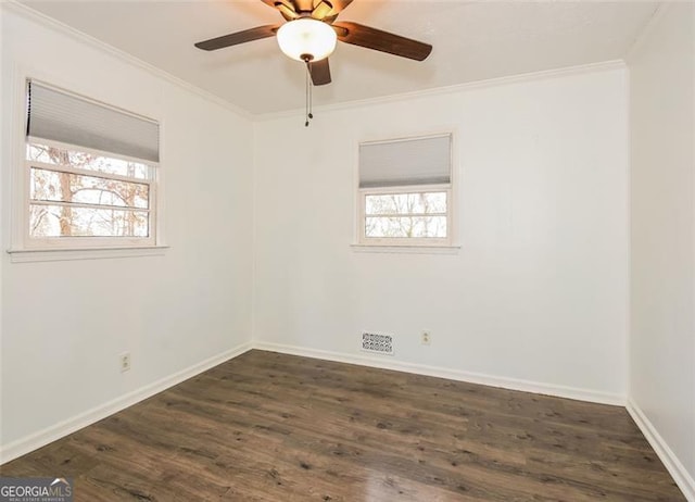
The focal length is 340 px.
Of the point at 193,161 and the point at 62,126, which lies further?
the point at 193,161

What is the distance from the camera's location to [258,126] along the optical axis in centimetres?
391

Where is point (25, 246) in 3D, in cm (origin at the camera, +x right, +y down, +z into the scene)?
(-192, -3, 203)

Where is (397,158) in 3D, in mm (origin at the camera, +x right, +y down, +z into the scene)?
(488, -898, 3297)

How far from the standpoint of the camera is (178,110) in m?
2.99

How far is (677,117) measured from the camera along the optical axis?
1.91 metres

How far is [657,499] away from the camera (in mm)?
1689

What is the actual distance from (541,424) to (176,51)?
373 centimetres

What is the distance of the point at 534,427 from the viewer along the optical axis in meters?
2.33

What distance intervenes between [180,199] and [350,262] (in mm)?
1684

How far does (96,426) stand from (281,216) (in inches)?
93.6

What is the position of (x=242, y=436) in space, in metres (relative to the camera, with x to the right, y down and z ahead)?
(-0.68, 1.21, 2.22)

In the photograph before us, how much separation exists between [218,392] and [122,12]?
2742 millimetres

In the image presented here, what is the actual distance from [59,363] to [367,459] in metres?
2.04

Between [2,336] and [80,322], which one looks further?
[80,322]

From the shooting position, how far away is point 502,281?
295 centimetres

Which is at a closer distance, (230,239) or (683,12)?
(683,12)

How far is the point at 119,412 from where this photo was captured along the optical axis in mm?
2500

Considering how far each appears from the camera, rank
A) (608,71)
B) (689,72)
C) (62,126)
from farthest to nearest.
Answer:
(608,71), (62,126), (689,72)

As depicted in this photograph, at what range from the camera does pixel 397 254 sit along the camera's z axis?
3.30 meters

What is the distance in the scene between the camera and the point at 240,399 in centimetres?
273

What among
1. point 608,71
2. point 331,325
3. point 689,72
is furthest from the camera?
point 331,325

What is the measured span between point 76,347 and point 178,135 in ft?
6.02
